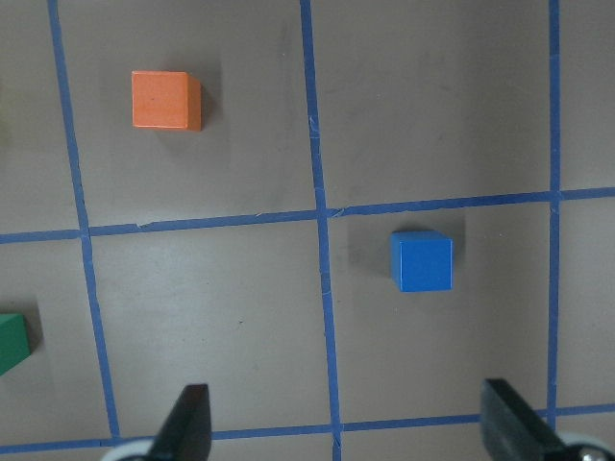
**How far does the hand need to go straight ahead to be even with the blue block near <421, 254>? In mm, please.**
255

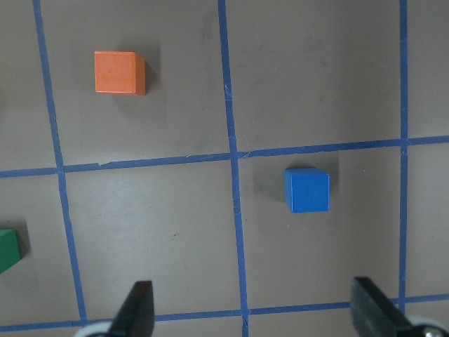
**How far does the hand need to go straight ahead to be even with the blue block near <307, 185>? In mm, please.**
255

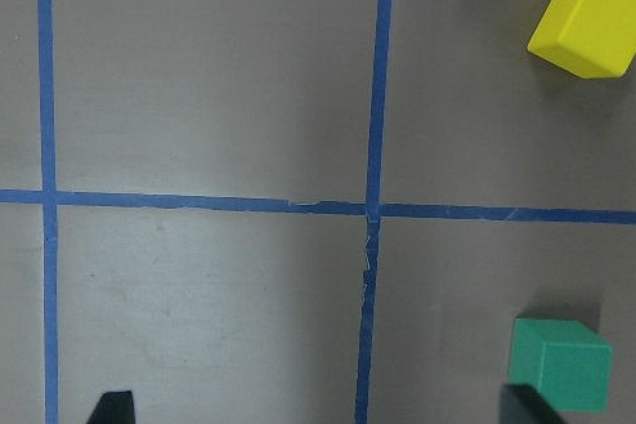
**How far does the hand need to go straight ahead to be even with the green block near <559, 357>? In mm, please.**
244

